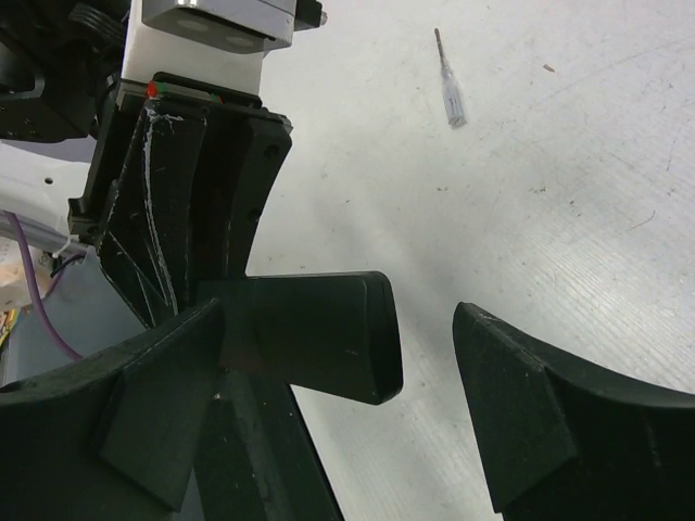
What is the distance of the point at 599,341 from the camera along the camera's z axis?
0.261m

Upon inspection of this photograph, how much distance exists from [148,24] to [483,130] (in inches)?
11.24

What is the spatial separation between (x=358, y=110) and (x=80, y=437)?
17.62 inches

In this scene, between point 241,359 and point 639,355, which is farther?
point 639,355

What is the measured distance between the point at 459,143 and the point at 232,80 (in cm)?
24.1

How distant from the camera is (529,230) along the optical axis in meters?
0.311

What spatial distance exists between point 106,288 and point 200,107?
1.919ft

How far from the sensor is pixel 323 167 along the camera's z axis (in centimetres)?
46.9

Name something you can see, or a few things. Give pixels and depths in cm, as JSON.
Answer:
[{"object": "white stick", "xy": [449, 92], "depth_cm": 39.8}]

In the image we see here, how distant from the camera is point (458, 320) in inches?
5.79

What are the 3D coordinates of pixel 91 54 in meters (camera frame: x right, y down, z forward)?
(-0.131, -0.105, 0.218)

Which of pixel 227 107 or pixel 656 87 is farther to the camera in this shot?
pixel 656 87

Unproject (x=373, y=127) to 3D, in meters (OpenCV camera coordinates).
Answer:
(0.029, -0.137, 0.446)

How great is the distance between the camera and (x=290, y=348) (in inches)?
5.57

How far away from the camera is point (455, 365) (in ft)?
1.006

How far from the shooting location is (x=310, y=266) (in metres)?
0.426

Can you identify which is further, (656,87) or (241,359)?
(656,87)

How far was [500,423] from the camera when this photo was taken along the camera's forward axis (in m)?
0.108
